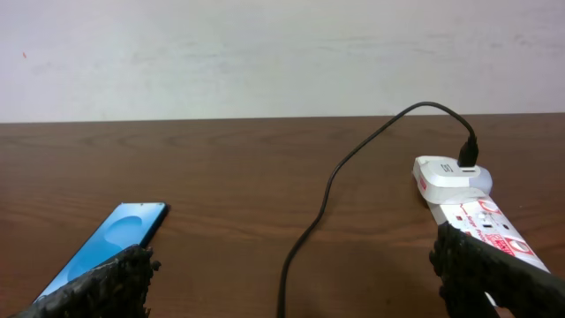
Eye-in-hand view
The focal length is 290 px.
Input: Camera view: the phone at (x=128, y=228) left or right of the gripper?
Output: Hmm, left.
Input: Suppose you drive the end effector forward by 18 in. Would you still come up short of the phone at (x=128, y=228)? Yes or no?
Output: no
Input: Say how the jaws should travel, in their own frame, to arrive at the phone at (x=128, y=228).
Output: You'd move 7.3 in left, 5.9 in down and 8.1 in forward.
